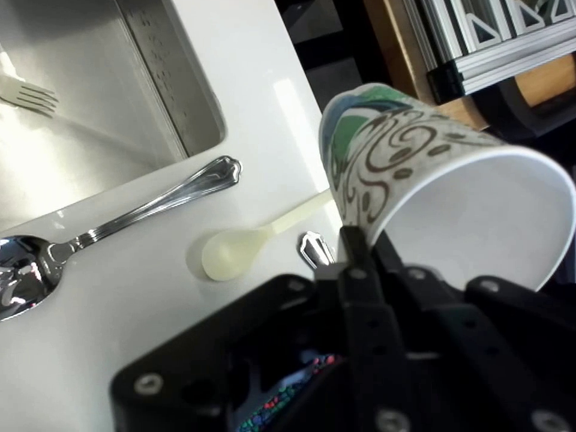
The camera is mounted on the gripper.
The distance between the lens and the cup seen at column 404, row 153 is 16 cm.
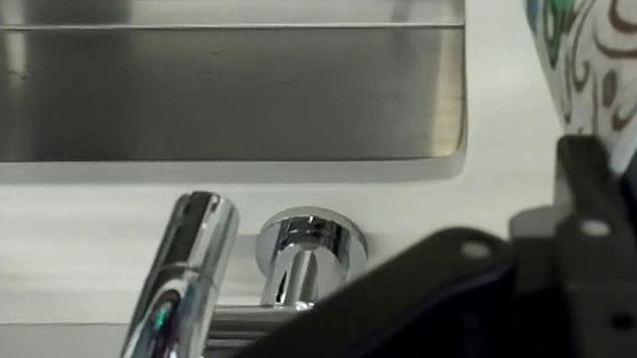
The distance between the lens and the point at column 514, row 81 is 36 cm.
